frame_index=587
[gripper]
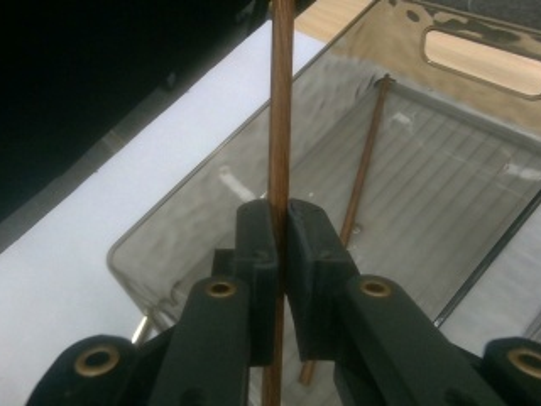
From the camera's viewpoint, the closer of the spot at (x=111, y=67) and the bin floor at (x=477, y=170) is the bin floor at (x=477, y=170).
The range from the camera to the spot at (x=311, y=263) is 7.1 centimeters.
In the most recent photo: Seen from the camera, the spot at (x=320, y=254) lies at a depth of 7.2 centimeters.
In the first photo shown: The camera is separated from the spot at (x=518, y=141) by 26.5 centimeters.
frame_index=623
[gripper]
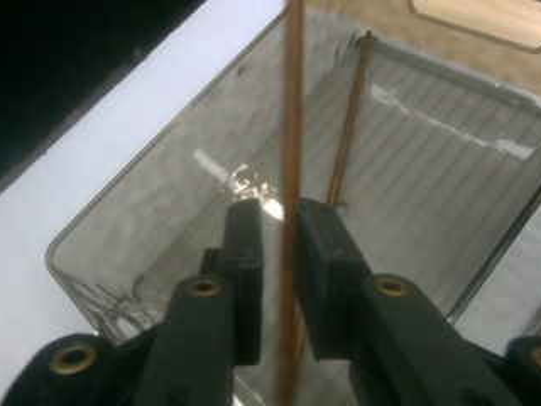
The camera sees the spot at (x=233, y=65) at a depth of 20.4 centimeters.
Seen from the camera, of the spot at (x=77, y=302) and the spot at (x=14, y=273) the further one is the spot at (x=14, y=273).
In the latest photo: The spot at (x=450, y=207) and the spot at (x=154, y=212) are 17.3 centimeters apart.
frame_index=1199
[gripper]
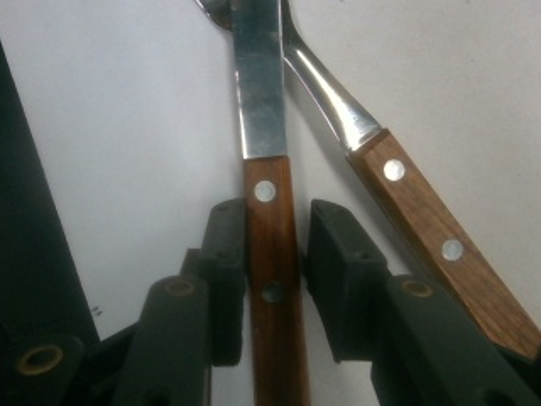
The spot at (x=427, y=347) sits 5.3 centimeters from the camera.
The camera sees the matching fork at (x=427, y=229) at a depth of 10.4 centimeters.
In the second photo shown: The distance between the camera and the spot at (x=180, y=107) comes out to 30.0 centimeters.
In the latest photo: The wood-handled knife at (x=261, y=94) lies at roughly 10.6 centimeters from the camera.
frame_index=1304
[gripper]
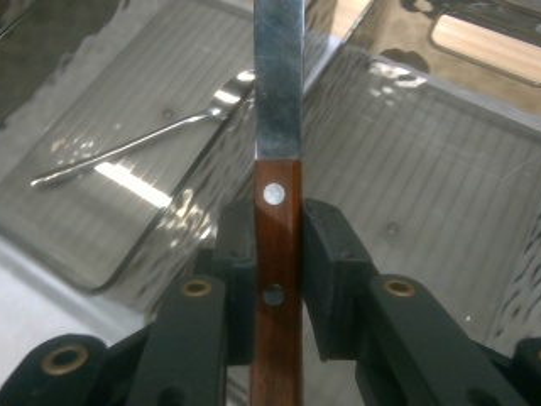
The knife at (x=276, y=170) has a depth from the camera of 8.4 centimeters.
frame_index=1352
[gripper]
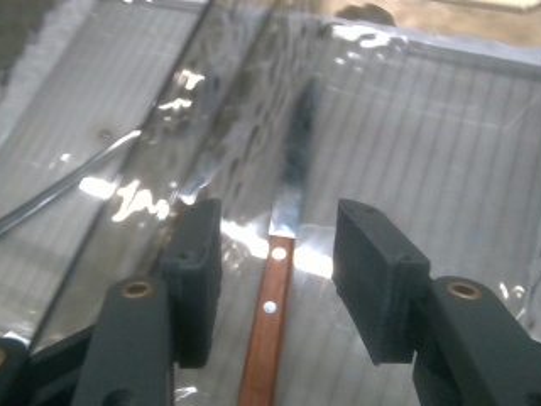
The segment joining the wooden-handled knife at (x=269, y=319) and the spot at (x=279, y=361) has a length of 2.1 centimeters.
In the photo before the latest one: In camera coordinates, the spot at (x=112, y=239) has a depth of 23.5 centimeters.
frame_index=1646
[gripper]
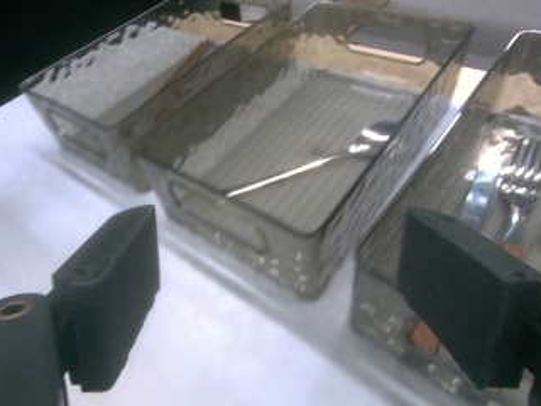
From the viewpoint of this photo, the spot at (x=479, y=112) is 29.8 centimeters away.
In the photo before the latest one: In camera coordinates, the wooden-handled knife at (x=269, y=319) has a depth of 18.4 centimeters.
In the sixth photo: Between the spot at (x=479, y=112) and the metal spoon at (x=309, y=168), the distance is 13.8 centimeters.
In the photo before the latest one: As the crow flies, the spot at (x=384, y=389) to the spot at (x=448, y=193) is 10.7 centimeters.
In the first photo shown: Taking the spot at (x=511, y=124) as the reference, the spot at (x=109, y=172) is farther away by 8.0 centimeters.
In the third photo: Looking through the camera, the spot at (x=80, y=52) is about 11.1 centimeters away.
